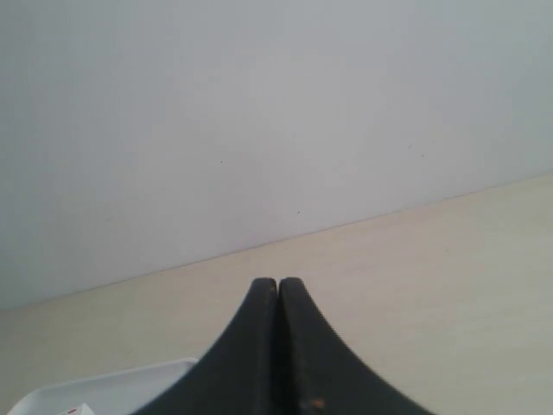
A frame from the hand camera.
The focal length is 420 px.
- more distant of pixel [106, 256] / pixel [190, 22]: pixel [106, 256]
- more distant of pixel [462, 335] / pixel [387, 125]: pixel [387, 125]
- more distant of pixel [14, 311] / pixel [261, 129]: pixel [14, 311]
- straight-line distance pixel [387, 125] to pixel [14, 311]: 0.773 meters
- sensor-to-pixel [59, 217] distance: 0.737 meters
